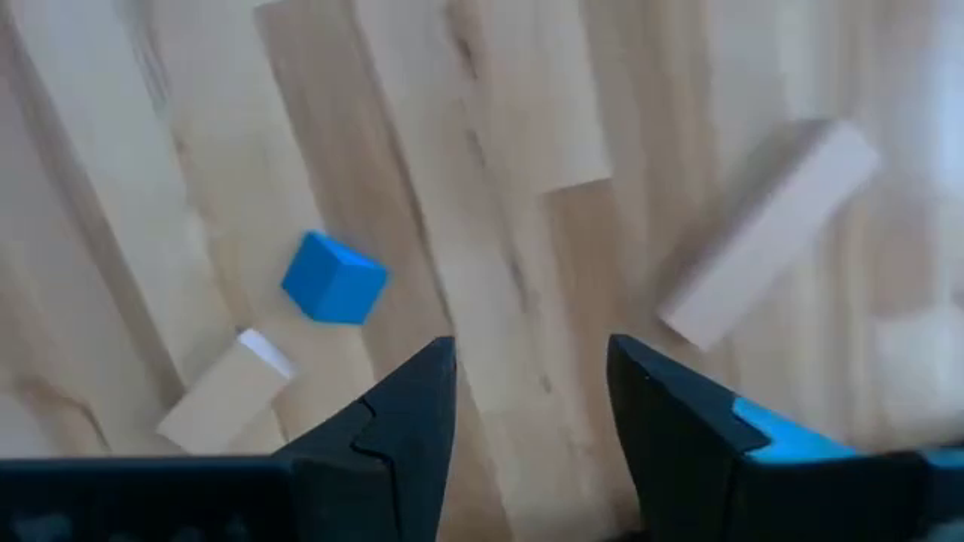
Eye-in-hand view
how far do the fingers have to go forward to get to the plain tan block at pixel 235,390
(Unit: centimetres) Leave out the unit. 10.4
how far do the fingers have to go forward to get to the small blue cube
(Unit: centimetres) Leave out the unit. 9.9
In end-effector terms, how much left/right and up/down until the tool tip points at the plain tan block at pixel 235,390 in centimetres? 13.4 to the left, 8.1 down
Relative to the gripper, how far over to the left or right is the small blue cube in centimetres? 7.6 to the left
